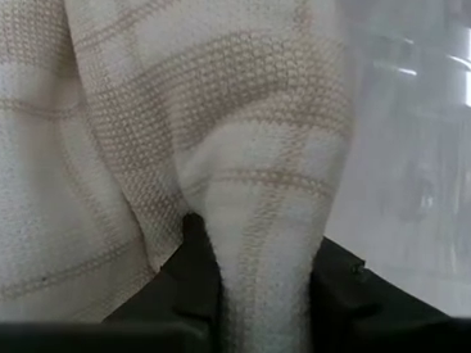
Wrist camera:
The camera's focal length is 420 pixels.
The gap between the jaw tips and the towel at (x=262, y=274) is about 35 mm.
